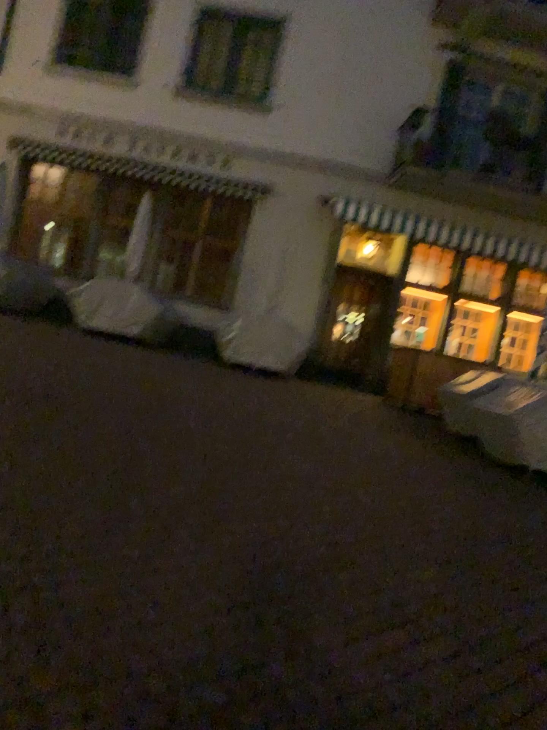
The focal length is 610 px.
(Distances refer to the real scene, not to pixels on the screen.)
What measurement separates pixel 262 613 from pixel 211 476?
1.46 meters

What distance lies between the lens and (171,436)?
13.7ft

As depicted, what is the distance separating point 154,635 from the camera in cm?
214

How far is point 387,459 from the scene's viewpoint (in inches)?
193

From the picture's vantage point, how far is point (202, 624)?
226 centimetres

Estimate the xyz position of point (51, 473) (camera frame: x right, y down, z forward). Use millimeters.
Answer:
(-1154, 606, 3162)

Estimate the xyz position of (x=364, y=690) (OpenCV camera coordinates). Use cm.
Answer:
(32, 115, 210)

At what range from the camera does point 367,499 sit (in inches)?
155

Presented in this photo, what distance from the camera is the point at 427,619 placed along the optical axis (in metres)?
2.74

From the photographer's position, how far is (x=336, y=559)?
3.13 metres

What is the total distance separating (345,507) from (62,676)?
2218 millimetres

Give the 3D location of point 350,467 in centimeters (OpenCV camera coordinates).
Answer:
(58, 82, 452)

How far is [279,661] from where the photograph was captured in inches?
83.0

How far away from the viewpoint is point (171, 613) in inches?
90.0

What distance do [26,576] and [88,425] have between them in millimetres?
1696

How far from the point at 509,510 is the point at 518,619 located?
1624 mm

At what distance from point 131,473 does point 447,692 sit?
198cm
